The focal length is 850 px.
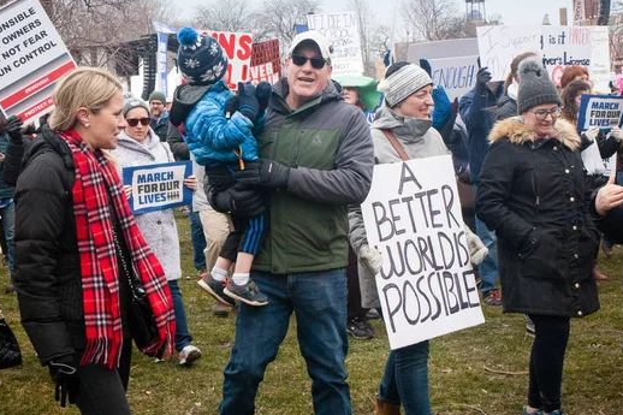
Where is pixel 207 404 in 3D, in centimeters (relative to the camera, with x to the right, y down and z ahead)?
(-70, 132, 570)

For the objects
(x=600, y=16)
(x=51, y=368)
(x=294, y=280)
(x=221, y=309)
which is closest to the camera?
(x=51, y=368)

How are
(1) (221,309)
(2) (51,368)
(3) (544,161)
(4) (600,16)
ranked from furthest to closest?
(4) (600,16)
(1) (221,309)
(3) (544,161)
(2) (51,368)

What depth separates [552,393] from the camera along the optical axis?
4810 millimetres

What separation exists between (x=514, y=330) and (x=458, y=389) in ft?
5.60

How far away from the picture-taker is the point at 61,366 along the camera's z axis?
335cm

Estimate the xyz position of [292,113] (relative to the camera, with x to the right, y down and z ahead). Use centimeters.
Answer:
(-9, -45, 410)

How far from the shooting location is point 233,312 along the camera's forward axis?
8.60m

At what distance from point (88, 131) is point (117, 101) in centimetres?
18

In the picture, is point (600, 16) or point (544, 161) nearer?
point (544, 161)

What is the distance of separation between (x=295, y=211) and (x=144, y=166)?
7.89 ft

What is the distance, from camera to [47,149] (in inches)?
141

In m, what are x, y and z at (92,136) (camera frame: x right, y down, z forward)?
(-0.95, -0.31, 3.71)

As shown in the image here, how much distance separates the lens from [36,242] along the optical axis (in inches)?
133

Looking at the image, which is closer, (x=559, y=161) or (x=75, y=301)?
(x=75, y=301)

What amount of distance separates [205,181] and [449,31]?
74765mm

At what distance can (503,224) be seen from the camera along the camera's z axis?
480 cm

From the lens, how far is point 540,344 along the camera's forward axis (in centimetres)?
480

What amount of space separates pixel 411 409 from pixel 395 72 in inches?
74.8

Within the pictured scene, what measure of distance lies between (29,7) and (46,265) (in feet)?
12.7

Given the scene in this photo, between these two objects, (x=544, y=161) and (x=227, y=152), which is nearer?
(x=227, y=152)

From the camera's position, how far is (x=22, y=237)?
134 inches

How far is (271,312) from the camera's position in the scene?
415cm
